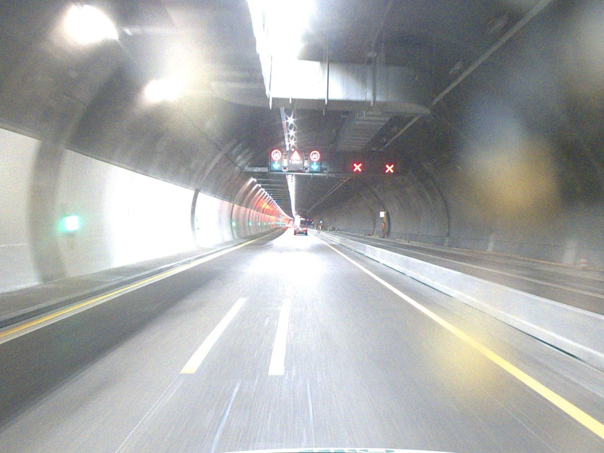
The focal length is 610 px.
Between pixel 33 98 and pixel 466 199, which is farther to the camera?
pixel 466 199

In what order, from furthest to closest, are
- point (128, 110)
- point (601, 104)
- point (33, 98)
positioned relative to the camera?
point (601, 104) > point (128, 110) > point (33, 98)

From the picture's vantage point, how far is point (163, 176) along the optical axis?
25.0 meters

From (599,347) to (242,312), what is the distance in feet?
18.9

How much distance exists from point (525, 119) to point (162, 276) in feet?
50.2

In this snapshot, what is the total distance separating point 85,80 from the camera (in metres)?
13.8

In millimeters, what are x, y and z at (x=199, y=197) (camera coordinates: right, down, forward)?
(-5895, -1559, 35257)

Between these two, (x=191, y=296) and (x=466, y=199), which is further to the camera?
(x=466, y=199)

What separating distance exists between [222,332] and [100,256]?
1005cm

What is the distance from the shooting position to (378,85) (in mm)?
19562

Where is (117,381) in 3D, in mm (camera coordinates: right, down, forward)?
(-1791, 1439, 5982)

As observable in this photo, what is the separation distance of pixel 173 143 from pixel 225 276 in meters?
8.22

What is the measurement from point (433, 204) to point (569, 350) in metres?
41.4

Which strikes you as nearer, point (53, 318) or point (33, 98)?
point (53, 318)

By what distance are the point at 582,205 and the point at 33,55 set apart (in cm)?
1995

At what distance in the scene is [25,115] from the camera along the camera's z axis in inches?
479

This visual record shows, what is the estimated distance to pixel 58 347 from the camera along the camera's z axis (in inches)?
297

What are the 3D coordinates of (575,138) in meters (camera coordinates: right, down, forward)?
(9.79, -2.98, 21.57)

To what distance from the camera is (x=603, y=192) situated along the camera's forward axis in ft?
70.8

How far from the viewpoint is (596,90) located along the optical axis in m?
18.2

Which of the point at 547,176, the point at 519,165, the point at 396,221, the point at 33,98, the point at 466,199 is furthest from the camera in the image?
the point at 396,221

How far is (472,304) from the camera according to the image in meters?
11.9

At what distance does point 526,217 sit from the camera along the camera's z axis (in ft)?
95.6
